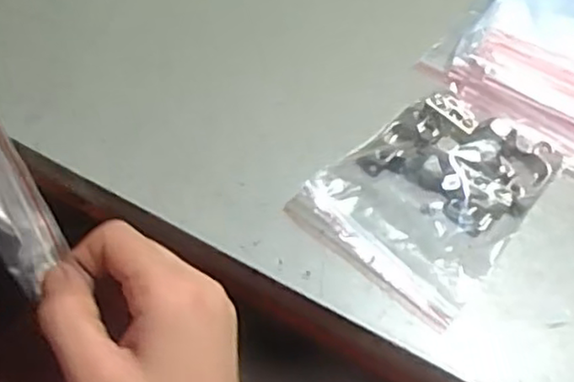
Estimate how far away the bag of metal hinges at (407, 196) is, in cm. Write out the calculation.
Opposite edges: (509, 119), (380, 284)
Real size ≈ 13.6 cm
Size in pixels = √((509 − 380)² + (284 − 119)²) = 209 px
Focal length ≈ 660 px
Distance = focal length × real size ÷ size in pixels = 660 × 13.6 ÷ 209 = 42.9 cm
